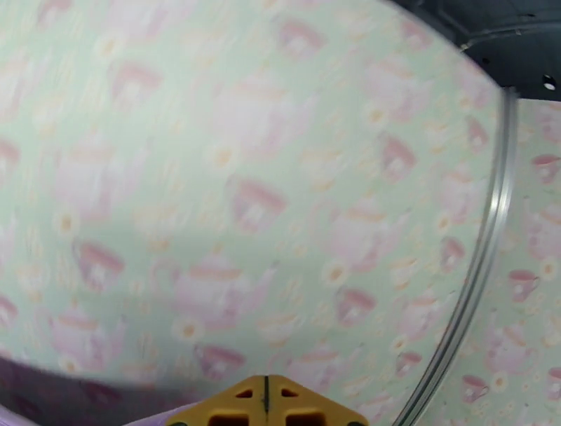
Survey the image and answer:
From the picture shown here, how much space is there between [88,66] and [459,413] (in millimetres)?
765

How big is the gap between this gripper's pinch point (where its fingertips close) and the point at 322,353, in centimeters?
32.6

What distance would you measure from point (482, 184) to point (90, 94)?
1.873 feet

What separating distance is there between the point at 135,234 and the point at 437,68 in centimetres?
45.8

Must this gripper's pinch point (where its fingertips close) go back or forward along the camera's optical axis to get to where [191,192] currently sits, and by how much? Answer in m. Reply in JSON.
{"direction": "forward", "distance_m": 0.202}

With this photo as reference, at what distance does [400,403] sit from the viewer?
1.577ft

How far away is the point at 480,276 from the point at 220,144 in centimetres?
46.4

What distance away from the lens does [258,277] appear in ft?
1.098

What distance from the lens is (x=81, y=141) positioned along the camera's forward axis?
246 millimetres

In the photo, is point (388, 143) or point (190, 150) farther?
point (388, 143)

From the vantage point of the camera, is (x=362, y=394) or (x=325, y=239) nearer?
(x=325, y=239)

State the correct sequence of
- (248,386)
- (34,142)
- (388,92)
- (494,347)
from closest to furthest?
1. (248,386)
2. (34,142)
3. (388,92)
4. (494,347)

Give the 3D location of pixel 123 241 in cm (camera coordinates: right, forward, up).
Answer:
(-16.0, 28.5, -0.9)

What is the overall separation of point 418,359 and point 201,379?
38.0 centimetres

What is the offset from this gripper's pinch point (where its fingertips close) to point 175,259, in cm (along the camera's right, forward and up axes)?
(-10.8, 21.5, 2.0)

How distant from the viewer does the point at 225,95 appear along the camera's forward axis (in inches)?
10.84

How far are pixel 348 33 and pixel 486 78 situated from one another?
0.975ft

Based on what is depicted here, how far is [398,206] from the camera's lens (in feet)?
1.179

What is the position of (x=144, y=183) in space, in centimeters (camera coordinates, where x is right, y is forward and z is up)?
(-13.2, 27.7, 4.9)

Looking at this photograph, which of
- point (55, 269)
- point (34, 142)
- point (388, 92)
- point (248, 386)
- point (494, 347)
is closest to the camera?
point (248, 386)

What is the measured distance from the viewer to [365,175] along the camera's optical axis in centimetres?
33.7

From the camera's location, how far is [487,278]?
409 mm

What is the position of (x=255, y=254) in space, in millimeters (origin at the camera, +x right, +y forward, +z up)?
(-21, 327, -24)

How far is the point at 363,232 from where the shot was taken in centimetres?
35.5

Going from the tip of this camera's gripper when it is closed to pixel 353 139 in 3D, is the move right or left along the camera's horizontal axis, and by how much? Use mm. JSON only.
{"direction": "right", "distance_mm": 89}

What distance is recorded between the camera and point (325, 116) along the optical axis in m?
0.308

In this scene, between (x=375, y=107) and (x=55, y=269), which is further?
(x=375, y=107)
